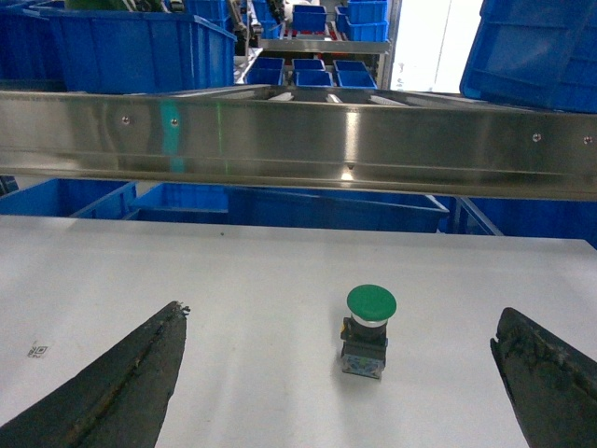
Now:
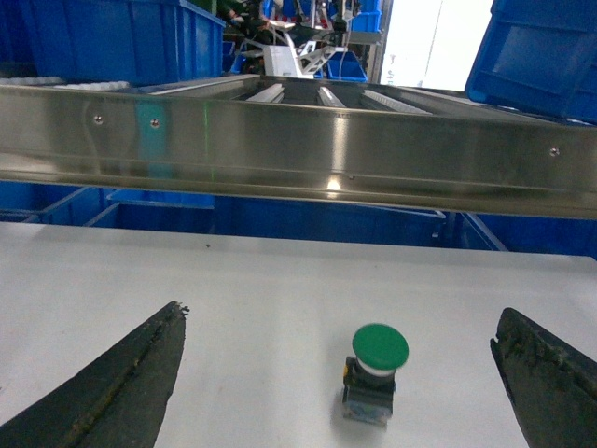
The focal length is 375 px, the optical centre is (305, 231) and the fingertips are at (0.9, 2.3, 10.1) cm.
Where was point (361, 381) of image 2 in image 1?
[356, 335]
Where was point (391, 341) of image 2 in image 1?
[381, 296]
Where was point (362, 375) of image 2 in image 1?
[356, 329]
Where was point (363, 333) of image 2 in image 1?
[356, 293]
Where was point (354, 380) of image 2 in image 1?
[350, 335]
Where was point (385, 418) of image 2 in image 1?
[379, 370]
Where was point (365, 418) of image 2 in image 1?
[361, 372]
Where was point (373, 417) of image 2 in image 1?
[368, 370]
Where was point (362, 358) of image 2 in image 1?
[355, 312]
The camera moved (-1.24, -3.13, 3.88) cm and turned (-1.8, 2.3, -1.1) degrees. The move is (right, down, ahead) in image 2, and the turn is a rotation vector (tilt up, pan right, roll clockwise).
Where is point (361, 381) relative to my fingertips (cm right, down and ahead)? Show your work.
Match in image 1: (356, 335)
Lens distortion: small
Without the rotation = (356, 335) rotated by (1.8, -2.3, 1.1) degrees = (339, 323)
Disparity in y = 323 − 381 = -58 px
Pixels from centre = 323 − 231 = 92 px
Depth = (focal length × move down − pixels from centre × move ahead) ÷ disparity = (375 × (-3.13) − 92 × 3.88) ÷ (-58) = (-1173.75 − 356.96) ÷ (-58) = -1530.71 ÷ (-58) = 26.4 cm
Right of the camera = (x − centre x) × depth ÷ focal length = (361 − 305) × 26.4 ÷ 375 = 3.9 cm
Down from the camera = (y − centre y) × depth ÷ focal length = (381 − 231) × 26.4 ÷ 375 = 10.6 cm
Offset = (right, down, depth) − fingertips = (3.9, 10.6, 26.4) − (0.9, 2.3, 10.1) = (3.0, 8.3, 16.3) cm
Between the fingers? no
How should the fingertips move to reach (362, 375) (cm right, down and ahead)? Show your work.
Match in image 1: (356, 329)
Lens distortion: small
Without the rotation = (356, 329) rotated by (1.8, -2.3, 1.1) degrees = (339, 317)
Disparity in y = 317 − 375 = -58 px
Pixels from centre = 317 − 231 = 86 px
Depth = (focal length × move down − pixels from centre × move ahead) ÷ disparity = (375 × (-3.13) − 86 × 3.88) ÷ (-58) = (-1173.75 − 333.68) ÷ (-58) = -1507.43 ÷ (-58) = 26.0 cm
Right of the camera = (x − centre x) × depth ÷ focal length = (362 − 305) × 26.0 ÷ 375 = 4.0 cm
Down from the camera = (y − centre y) × depth ÷ focal length = (375 − 231) × 26.0 ÷ 375 = 10.0 cm
Offset = (right, down, depth) − fingertips = (4.0, 10.0, 26.0) − (0.9, 2.3, 10.1) = (3.1, 7.7, 15.9) cm
Between the fingers? no
